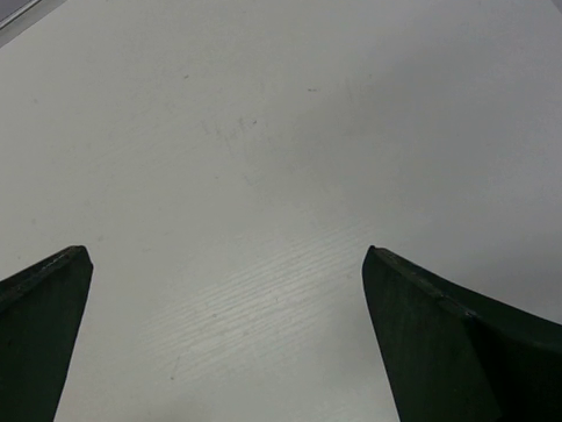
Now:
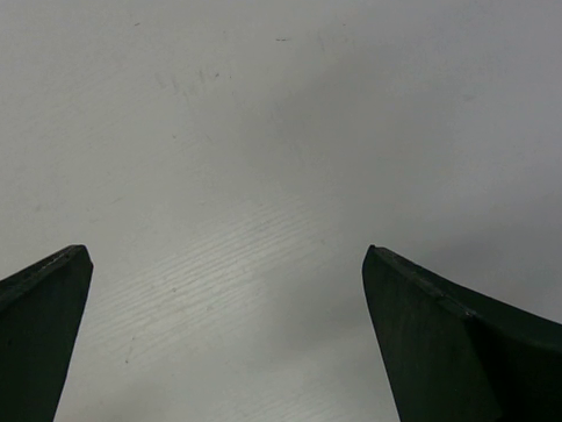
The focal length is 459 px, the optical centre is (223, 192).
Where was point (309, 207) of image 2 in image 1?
[337, 243]
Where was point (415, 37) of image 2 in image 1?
[437, 86]
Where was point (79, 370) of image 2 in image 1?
[131, 383]
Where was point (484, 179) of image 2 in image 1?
[504, 221]
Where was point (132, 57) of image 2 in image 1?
[181, 106]
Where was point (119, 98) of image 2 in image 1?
[169, 142]
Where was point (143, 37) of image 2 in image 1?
[191, 89]
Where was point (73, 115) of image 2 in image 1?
[130, 157]
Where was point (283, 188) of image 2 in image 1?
[313, 226]
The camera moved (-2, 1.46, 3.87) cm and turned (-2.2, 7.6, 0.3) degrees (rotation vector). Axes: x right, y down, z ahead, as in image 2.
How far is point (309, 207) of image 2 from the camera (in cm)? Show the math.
Same point in image 1: (337, 243)
Lens distortion: small
Without the rotation = (337, 243) rotated by (2.2, -7.6, -0.3) degrees = (274, 224)
Shift in x = 274 - 309 = -35 px
Pixels from centre = 274 - 223 = 51 px
Depth = (focal length * move right - pixels from centre * move ahead) / shift = (459 * (-2) - 51 * 3.87) / (-35) = (-918 - 197.37) / (-35) = -1115.37 / (-35) = 31.9 cm
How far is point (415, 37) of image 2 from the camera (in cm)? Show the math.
Same point in image 1: (437, 86)
Lens distortion: small
Without the rotation = (437, 86) rotated by (2.2, -7.6, -0.3) degrees = (368, 72)
Shift in x = 368 - 415 = -47 px
Pixels from centre = 368 - 223 = 145 px
Depth = (focal length * move right - pixels from centre * move ahead) / shift = (459 * (-2) - 145 * 3.87) / (-47) = (-918 - 561.15) / (-47) = -1479.15 / (-47) = 31.5 cm
